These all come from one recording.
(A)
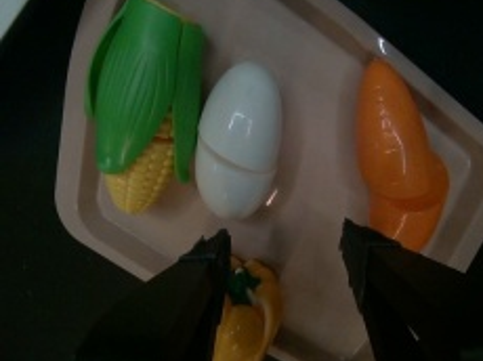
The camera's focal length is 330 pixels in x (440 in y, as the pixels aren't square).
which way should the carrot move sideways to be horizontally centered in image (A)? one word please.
left

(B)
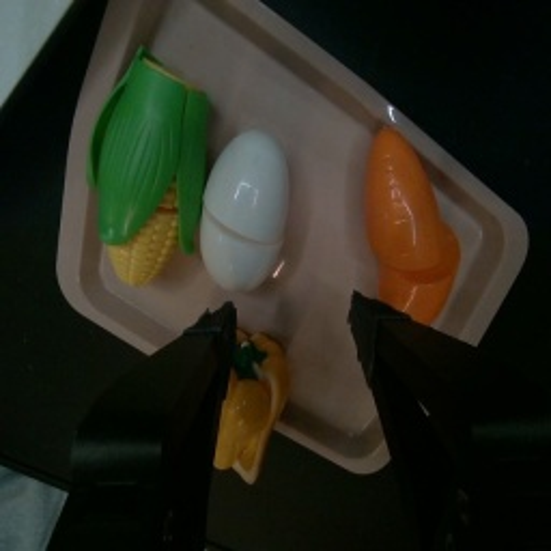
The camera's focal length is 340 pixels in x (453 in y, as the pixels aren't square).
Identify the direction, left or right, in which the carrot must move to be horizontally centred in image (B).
left

